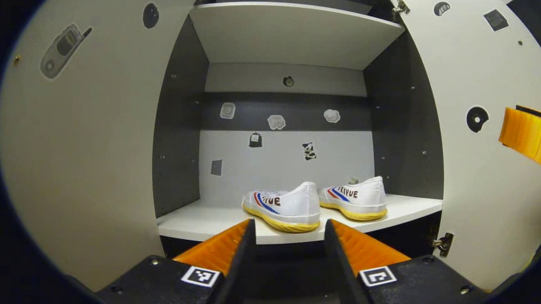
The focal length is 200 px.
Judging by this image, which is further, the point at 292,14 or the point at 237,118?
the point at 237,118

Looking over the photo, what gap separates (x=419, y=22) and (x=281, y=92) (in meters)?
0.41

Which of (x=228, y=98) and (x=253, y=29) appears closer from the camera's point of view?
(x=253, y=29)

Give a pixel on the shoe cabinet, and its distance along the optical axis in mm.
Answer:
(291, 40), 406 mm

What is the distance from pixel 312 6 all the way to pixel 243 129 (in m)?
0.38

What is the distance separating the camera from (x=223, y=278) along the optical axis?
0.08 metres

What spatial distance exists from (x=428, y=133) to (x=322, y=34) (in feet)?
1.11

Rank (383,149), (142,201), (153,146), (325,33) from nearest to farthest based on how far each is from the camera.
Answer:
(142,201)
(153,146)
(325,33)
(383,149)

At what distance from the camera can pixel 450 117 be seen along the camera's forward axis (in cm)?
22.7

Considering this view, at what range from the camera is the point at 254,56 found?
1.599ft

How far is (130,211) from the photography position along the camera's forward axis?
0.17m

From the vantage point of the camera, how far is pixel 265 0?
40.1cm

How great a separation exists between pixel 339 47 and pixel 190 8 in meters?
0.37

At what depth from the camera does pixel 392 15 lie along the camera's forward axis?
303mm

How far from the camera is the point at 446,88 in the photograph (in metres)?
0.22

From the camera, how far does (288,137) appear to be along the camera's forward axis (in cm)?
51.8

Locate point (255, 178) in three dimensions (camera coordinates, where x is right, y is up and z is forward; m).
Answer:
(-0.038, -0.079, 0.511)

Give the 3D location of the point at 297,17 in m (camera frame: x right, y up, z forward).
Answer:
(0.048, 0.313, 0.322)
